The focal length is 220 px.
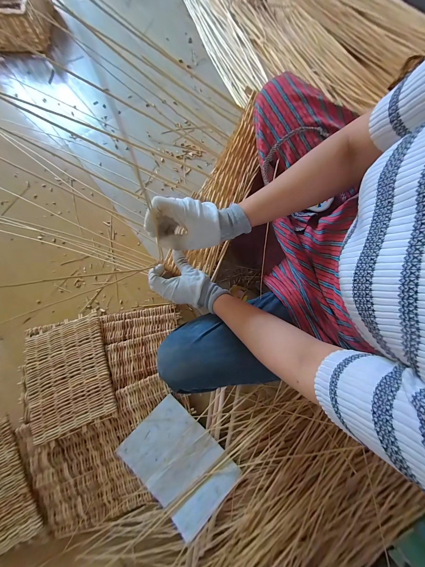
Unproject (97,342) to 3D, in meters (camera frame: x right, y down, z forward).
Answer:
(-0.372, 0.190, 0.704)

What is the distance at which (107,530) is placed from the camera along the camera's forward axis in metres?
0.598

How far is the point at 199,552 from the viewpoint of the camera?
57.4 centimetres

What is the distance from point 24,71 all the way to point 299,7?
4.364 ft

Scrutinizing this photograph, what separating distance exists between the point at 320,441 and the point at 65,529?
759 mm

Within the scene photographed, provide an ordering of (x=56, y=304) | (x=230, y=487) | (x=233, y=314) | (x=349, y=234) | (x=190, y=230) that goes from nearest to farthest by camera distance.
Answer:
1. (x=349, y=234)
2. (x=190, y=230)
3. (x=233, y=314)
4. (x=230, y=487)
5. (x=56, y=304)

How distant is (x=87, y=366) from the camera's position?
0.675 meters

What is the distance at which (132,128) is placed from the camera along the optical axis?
3.093ft

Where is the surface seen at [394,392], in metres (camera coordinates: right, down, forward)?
(0.148, 0.089, 0.177)

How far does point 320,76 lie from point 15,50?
1434 millimetres

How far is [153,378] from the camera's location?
2.193 ft

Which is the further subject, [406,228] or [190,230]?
[190,230]

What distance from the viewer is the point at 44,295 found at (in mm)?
793

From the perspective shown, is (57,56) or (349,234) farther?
(57,56)

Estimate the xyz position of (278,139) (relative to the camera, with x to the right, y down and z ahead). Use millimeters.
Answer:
(142, -312, 469)

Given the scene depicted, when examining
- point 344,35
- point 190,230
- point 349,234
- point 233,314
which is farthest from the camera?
point 344,35

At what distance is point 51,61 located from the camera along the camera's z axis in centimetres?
106.8

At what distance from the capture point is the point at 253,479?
652 mm

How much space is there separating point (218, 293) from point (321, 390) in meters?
0.232

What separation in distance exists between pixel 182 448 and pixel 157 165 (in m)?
1.053

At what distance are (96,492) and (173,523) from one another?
0.763ft

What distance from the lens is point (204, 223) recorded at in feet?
1.131
